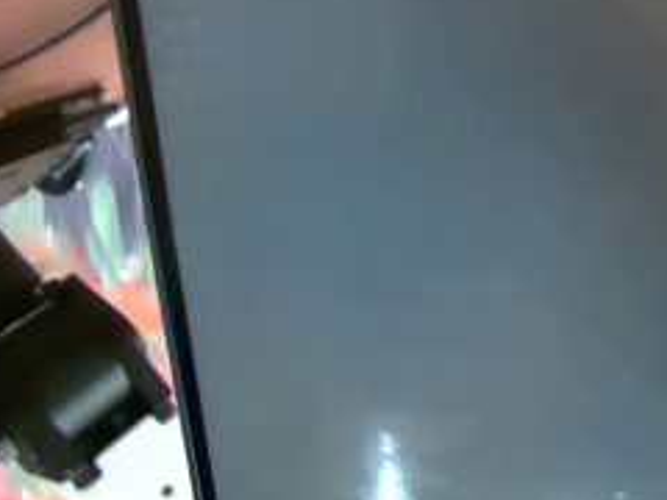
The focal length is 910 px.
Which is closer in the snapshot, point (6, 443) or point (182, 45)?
point (182, 45)

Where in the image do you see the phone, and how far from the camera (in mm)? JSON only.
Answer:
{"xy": [612, 259], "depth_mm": 76}

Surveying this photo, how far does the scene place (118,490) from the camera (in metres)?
0.46

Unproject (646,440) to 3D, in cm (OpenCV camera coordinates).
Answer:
(2.9, 1.8, 8.1)

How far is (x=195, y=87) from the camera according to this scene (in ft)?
0.26

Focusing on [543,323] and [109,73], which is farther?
[109,73]

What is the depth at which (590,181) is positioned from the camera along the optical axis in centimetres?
7.4

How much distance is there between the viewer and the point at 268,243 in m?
0.08

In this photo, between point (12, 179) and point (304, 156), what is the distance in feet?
1.67

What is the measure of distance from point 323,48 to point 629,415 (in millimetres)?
42

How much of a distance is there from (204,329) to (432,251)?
0.02 meters

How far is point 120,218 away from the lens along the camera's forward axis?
1.20 meters

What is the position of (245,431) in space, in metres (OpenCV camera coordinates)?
(-0.008, 0.017, 0.088)

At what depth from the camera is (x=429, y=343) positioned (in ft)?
0.27

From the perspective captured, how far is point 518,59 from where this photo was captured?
2.85 inches

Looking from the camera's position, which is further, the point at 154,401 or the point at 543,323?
the point at 154,401

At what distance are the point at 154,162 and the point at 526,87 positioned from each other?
0.03 metres

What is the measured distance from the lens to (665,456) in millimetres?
81
